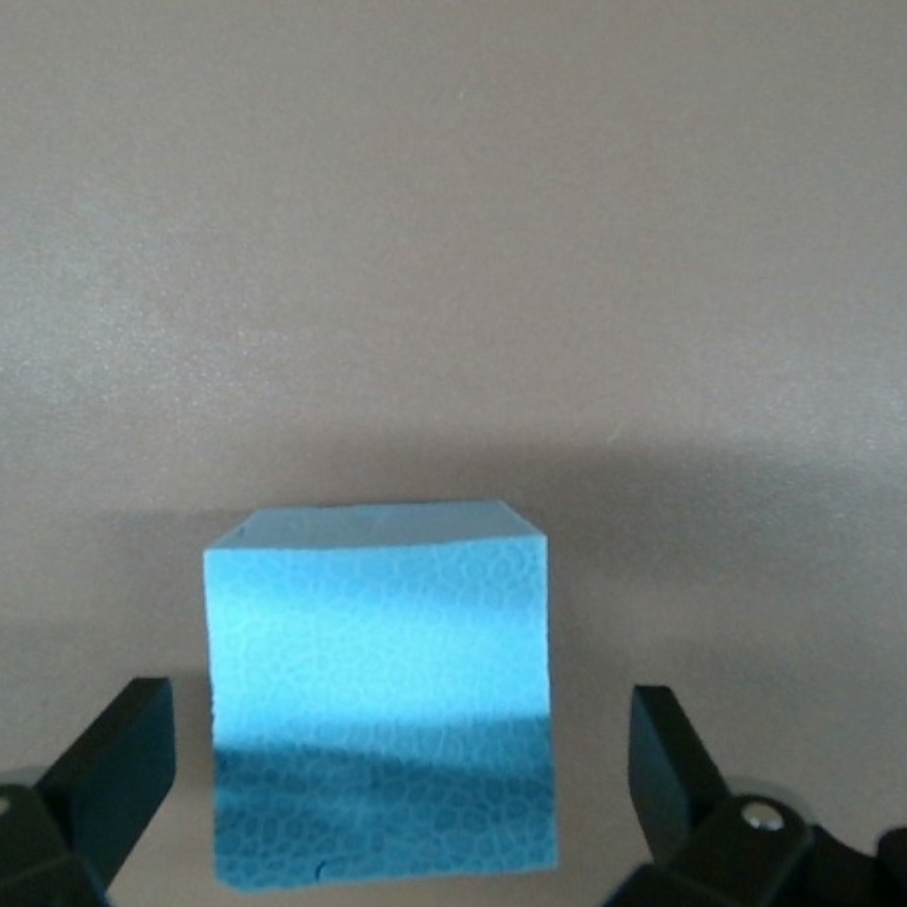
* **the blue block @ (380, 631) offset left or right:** 0.1 centimeters left
